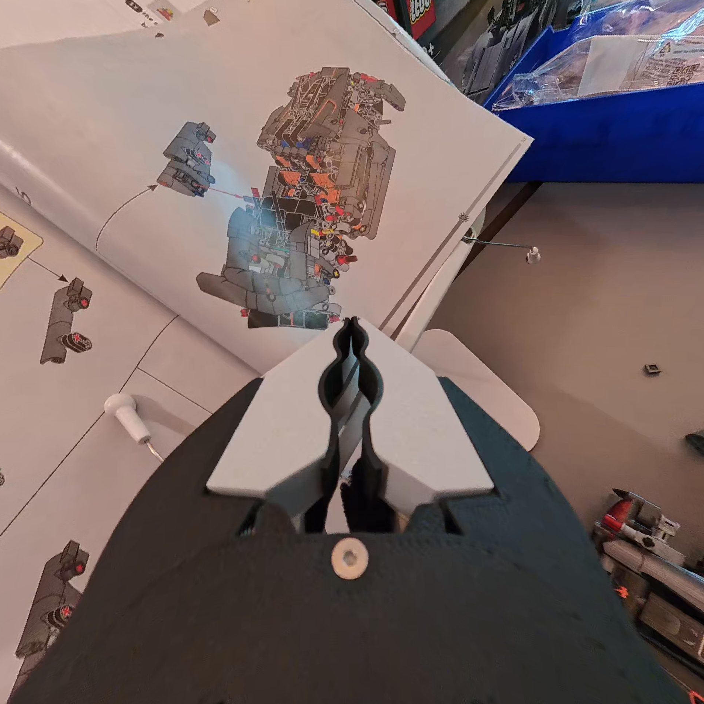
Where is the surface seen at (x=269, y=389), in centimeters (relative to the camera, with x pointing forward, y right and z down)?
(9.0, -2.5, 1.2)

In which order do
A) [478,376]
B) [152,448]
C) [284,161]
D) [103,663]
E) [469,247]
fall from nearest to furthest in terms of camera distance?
[103,663] → [152,448] → [284,161] → [469,247] → [478,376]

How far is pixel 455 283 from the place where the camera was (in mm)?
387

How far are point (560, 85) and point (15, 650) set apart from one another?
57.5 cm

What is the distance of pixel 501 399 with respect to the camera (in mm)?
288

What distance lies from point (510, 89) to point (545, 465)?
0.42 meters

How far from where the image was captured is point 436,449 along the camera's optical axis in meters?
0.07

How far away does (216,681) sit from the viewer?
0.04m

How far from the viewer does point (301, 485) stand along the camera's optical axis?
0.221ft

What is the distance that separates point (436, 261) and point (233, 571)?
0.534 feet

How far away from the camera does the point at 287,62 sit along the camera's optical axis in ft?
0.57

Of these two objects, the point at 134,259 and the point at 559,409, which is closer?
the point at 134,259

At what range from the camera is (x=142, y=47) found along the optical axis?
0.498 ft

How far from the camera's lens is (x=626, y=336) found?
27.4cm

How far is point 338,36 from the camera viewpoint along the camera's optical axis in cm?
18.9

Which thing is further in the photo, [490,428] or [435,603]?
[490,428]

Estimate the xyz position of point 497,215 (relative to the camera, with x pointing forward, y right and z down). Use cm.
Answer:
(41.8, 20.5, -19.1)

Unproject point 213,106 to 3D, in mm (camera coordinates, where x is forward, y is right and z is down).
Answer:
(153, -71, -126)

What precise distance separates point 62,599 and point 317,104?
0.26 m

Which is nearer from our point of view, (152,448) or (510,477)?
(510,477)

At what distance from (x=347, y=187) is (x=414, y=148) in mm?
55

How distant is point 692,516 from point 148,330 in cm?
35.0

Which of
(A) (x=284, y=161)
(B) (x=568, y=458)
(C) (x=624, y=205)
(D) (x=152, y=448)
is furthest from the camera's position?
(C) (x=624, y=205)
